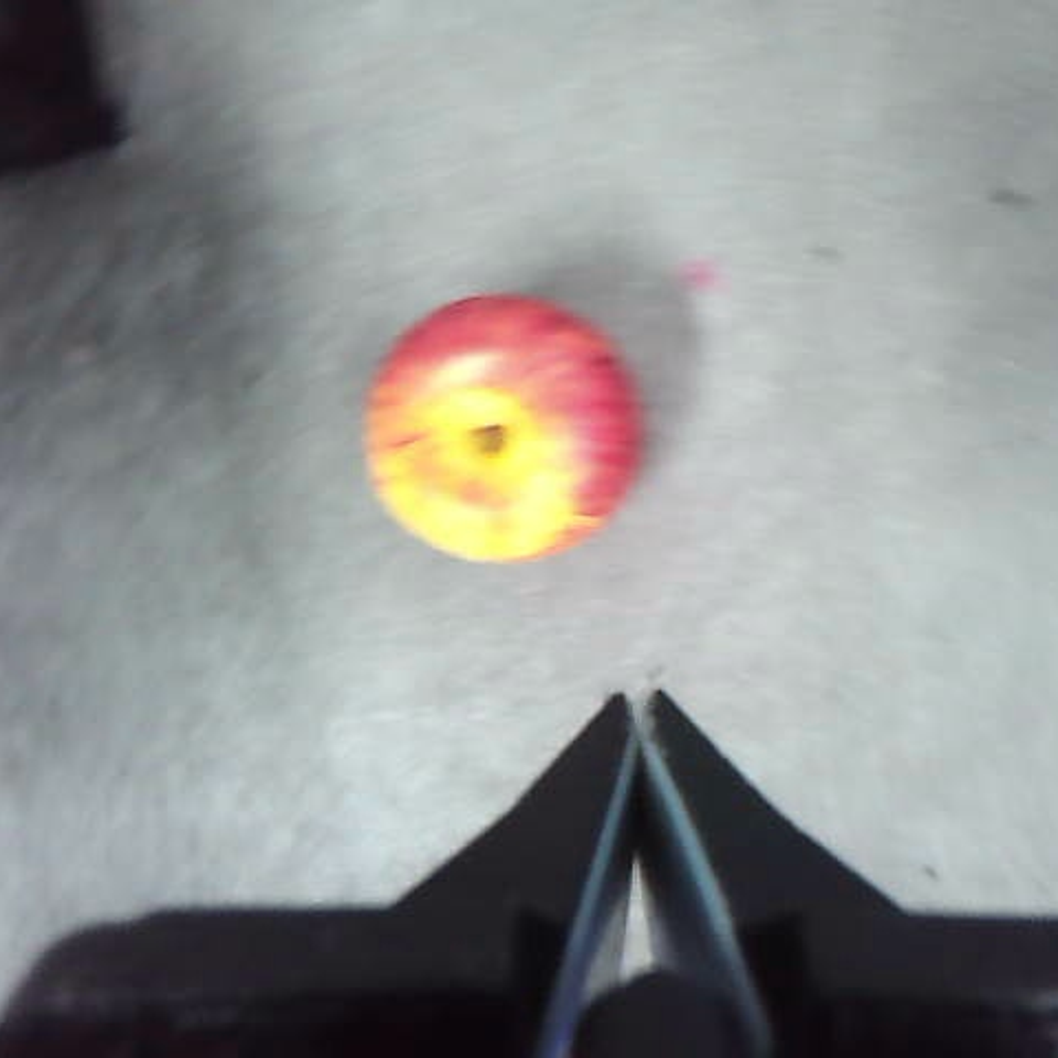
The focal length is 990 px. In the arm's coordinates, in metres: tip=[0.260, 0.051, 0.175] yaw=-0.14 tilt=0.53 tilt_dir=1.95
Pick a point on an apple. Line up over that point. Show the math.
Apple: at (503, 428)
Where the gripper would land: (798, 661)
Gap right in the picture ~ -0.069 m
Gap up in the picture ~ 0.062 m
Picture right, in the arm's axes = (cos(yaw), sin(yaw)) = (cos(-0.14), sin(-0.14)) = (0.990, -0.140)
Picture up, in the arm's axes = (-sin(yaw), cos(yaw)) = (0.140, 0.990)
Move = gap right * picture right + gap up * picture up = -0.069 * (0.990, -0.140) + 0.062 * (0.140, 0.990) = (-0.060, 0.071) m
New position = tip + move = (0.260, 0.051) + (-0.060, 0.071) = (0.200, 0.122) m
Distance to move = sqrt((-0.060)**2 + 0.071**2) = 0.093 m
Lined up to begin with (within 0.02 m)? 0.093 >= 0.02, so no
